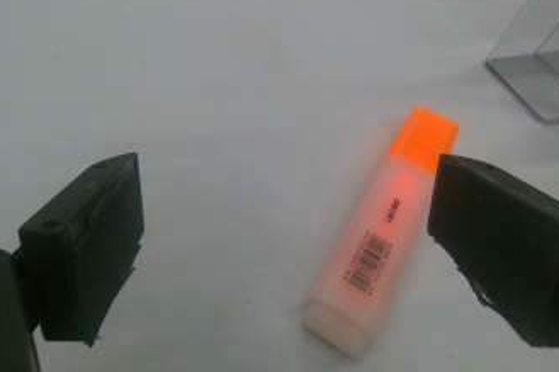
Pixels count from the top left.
(1) The highlighter at (384,238) width?
Solution: 0.023 m
